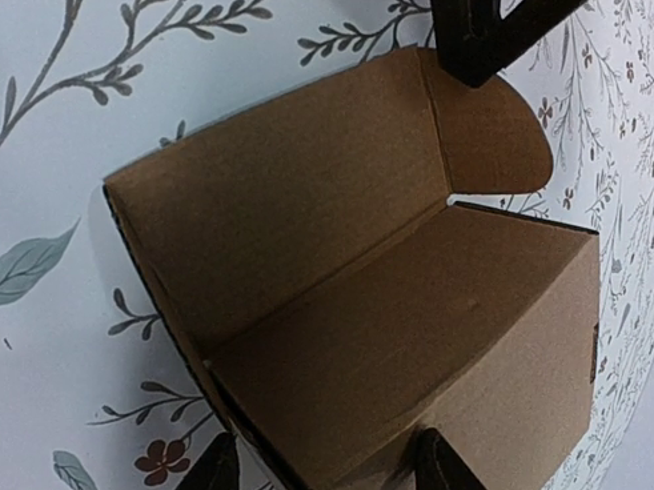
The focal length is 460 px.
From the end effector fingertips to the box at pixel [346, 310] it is 42 mm.
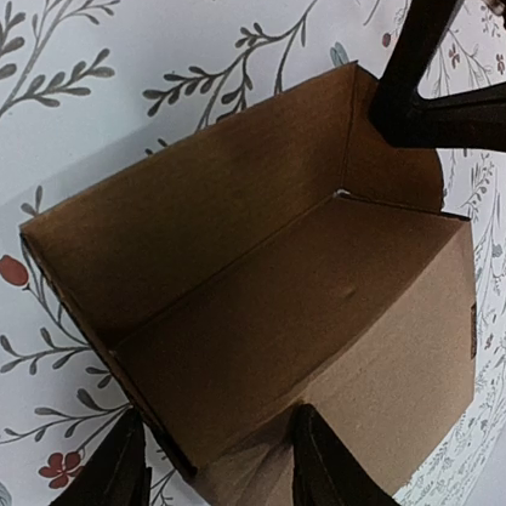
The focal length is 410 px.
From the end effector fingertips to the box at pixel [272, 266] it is 54 mm.
